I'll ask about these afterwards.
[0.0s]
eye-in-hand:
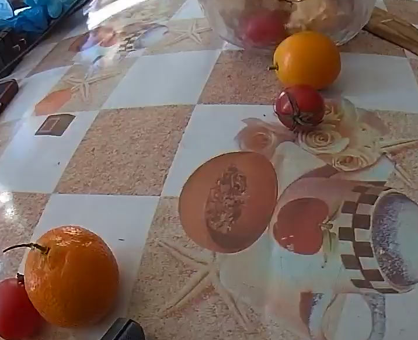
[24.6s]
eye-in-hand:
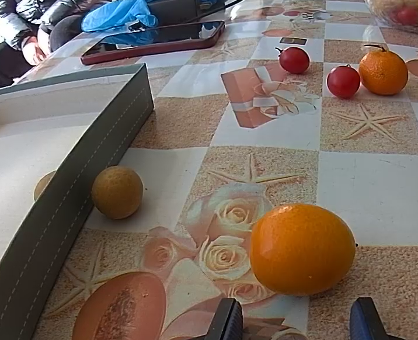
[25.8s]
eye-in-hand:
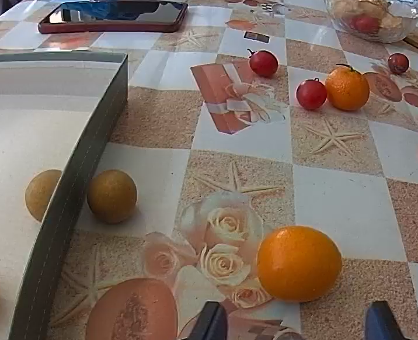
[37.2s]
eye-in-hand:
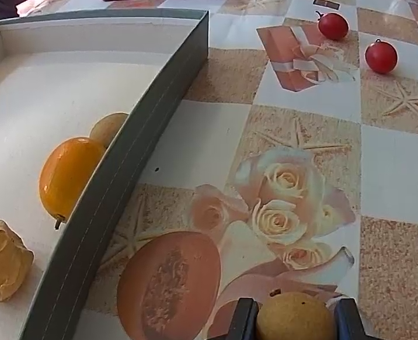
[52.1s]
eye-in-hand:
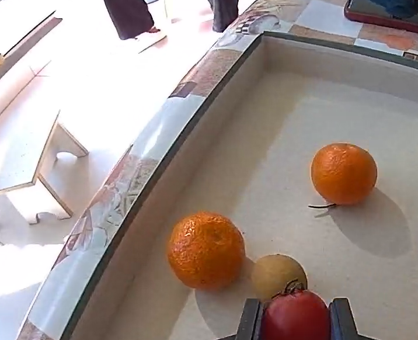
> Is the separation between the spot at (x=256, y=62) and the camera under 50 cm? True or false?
true
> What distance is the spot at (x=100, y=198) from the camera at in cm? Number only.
23.6
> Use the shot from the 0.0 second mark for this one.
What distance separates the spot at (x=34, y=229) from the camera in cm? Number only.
15.8
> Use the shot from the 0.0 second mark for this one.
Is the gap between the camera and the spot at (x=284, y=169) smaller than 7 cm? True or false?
false
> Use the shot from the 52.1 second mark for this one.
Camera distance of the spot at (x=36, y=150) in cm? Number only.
90.2
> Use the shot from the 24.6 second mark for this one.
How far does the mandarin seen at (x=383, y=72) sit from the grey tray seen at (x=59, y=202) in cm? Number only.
21.0
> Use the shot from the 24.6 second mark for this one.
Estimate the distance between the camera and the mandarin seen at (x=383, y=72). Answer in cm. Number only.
21.7
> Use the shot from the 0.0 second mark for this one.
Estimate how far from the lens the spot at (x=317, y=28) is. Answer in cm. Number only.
19.1
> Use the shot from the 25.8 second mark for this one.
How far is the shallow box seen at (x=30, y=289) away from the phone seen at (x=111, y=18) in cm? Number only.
31.0
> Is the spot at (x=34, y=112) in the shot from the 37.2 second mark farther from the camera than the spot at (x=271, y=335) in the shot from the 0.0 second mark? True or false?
true
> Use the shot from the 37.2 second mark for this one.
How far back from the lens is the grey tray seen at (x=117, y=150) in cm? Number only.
14.3
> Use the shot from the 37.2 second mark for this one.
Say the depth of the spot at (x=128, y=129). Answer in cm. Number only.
15.0
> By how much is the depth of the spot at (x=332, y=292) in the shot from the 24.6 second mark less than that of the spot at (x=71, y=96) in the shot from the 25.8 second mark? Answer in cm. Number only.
13.0
